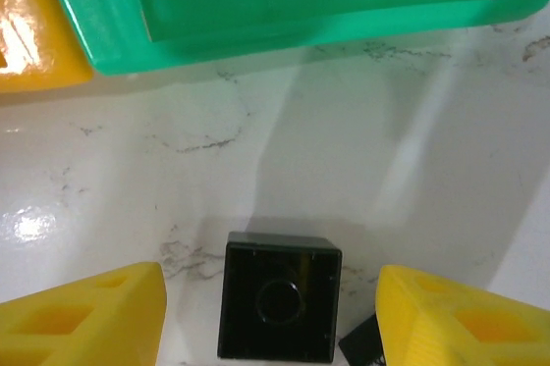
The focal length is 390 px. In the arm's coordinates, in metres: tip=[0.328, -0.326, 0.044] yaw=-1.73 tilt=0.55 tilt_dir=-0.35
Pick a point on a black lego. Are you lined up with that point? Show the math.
Black lego: pixel (279, 298)
Where the gripper would land: (268, 274)
Gap right in the picture ≈ 0.003 m
Gap up in the picture ≈ -0.007 m
Picture right, in the arm's axes = (cos(yaw), sin(yaw)) = (cos(-1.73), sin(-1.73)) = (-0.159, -0.987)
Picture up, in the arm's axes = (-sin(yaw), cos(yaw)) = (0.987, -0.159)
Move = gap right × picture right + gap up × picture up = 0.003 × (-0.159, -0.987) + (-0.007) × (0.987, -0.159) = (-0.007, -0.002) m
Target = tip + move = (0.328, -0.326) + (-0.007, -0.002) = (0.321, -0.328) m
Length of the move = √((-0.007)² + (-0.002)²) = 0.007 m
Lined up (within 0.02 m)? 0.007 < 0.02, so yes
